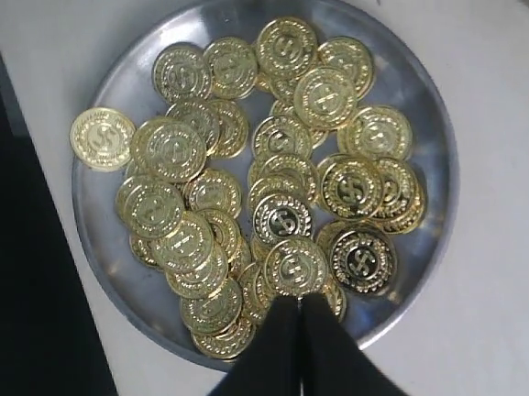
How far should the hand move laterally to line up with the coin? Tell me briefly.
Relative to the jaws, the side-to-side position of the coin is 2 millimeters right.
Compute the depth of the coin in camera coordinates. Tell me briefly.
The range from the camera to the coin is 236 millimeters.
